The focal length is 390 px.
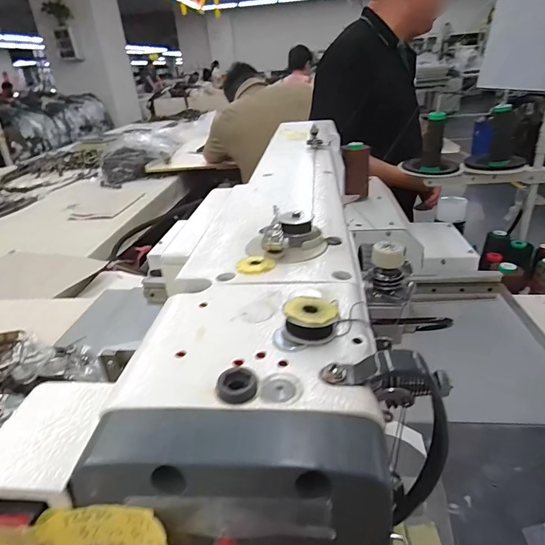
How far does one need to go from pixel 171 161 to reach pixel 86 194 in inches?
16.30

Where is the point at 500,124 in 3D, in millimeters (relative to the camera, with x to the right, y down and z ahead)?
(454, -294, 776)

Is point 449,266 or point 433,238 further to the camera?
point 433,238

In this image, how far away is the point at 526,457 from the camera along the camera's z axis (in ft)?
1.28

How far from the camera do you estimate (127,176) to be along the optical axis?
1786mm

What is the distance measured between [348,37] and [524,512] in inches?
43.39

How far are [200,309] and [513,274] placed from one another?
0.70 metres

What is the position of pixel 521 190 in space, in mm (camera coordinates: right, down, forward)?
(531, -175, 832)

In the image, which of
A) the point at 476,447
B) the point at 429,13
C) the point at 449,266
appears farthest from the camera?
the point at 429,13

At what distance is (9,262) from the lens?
1.12 m

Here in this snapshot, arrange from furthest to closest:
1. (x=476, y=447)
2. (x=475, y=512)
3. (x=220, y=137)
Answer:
(x=220, y=137), (x=476, y=447), (x=475, y=512)

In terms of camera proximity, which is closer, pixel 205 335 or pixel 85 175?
pixel 205 335

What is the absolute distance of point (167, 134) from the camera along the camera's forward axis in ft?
7.19

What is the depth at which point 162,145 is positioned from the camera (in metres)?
1.90

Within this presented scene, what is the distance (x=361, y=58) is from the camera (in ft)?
3.34

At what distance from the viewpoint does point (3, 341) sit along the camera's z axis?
1.666ft

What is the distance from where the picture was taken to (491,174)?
79.1 cm

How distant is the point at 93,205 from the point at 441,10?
1327mm

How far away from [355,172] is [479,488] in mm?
574

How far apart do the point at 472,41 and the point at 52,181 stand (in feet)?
6.09

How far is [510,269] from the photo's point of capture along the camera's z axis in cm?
71.1

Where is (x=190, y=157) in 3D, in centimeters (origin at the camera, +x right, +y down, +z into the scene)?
(-41.1, -57.7, 195.6)

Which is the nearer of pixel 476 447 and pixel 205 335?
pixel 205 335
